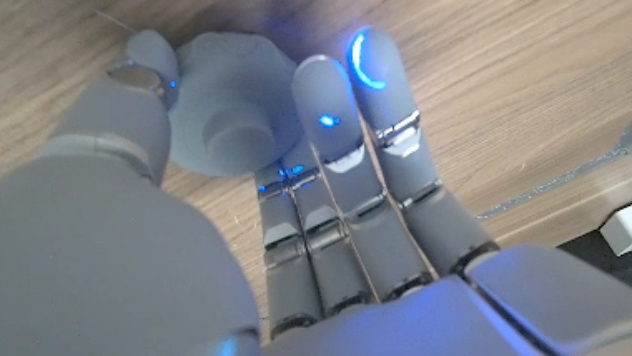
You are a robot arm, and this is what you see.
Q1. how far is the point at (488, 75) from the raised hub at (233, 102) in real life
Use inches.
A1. 5.3

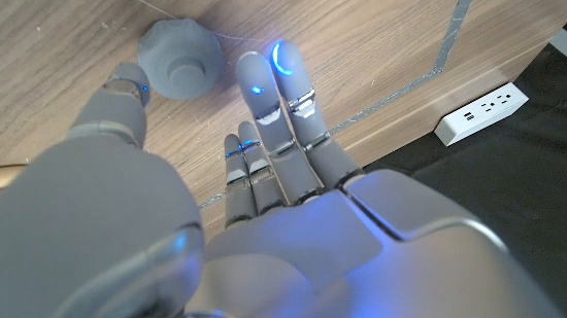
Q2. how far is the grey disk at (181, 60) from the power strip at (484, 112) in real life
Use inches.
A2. 22.9

